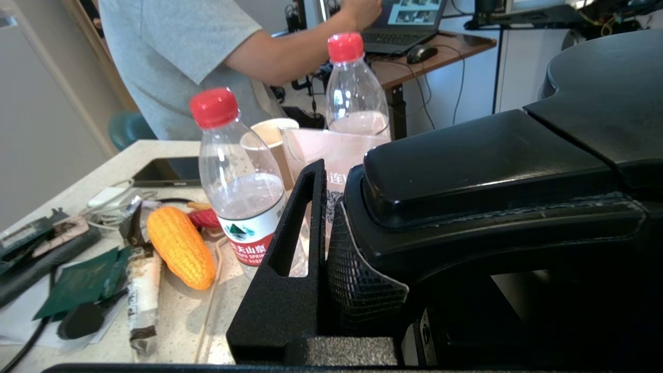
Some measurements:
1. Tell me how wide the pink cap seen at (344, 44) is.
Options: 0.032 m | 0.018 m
0.032 m
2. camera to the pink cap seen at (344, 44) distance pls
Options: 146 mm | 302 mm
302 mm
